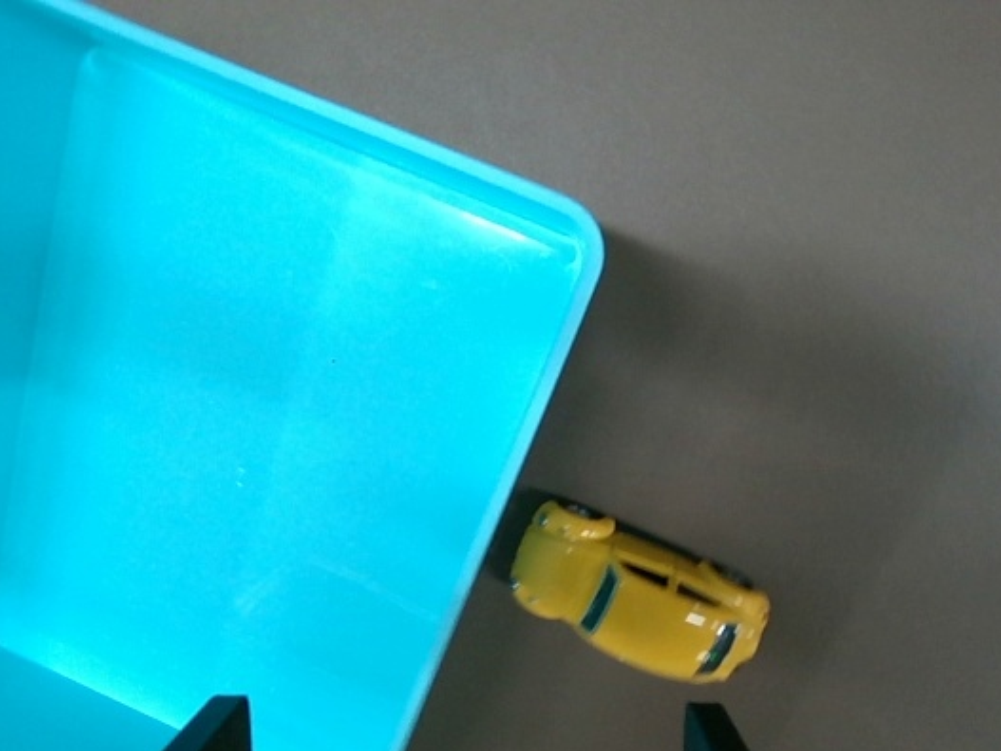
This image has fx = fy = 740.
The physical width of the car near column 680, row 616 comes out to 5.2 cm.
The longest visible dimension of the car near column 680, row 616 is 10.5 cm.
